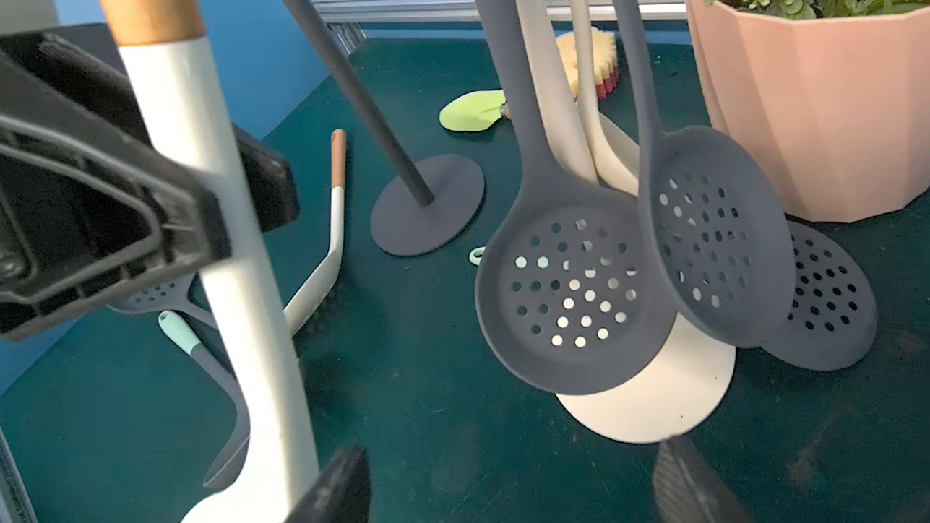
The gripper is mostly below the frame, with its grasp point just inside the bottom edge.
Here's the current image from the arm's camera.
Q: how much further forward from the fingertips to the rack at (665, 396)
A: About 7.1 inches.
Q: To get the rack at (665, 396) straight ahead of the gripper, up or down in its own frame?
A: In gripper coordinates, pointing straight at the rack at (665, 396) requires the gripper to move down.
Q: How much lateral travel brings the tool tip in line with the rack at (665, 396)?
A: For the rack at (665, 396): 4.3 inches to the right.
